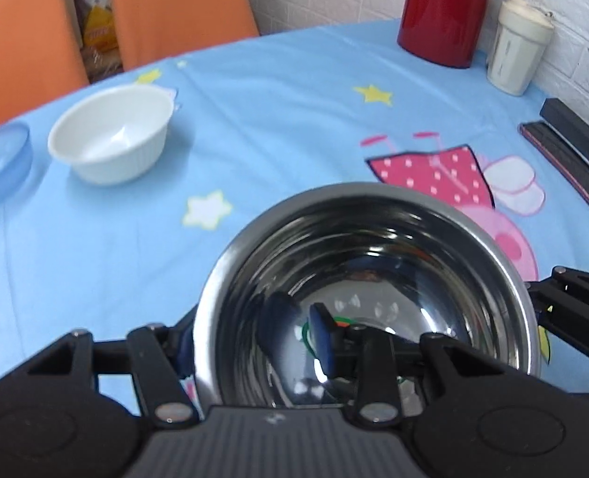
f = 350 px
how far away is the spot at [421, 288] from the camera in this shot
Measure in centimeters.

About 15.7 cm.

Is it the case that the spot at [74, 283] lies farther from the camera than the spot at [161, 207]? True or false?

False

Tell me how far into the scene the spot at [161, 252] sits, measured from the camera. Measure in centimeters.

I'd estimate 23.0 cm.

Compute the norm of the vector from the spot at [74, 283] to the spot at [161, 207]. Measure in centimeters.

Roughly 9.0 cm in a straight line.

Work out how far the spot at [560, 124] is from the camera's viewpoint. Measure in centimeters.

37.7 cm or so.

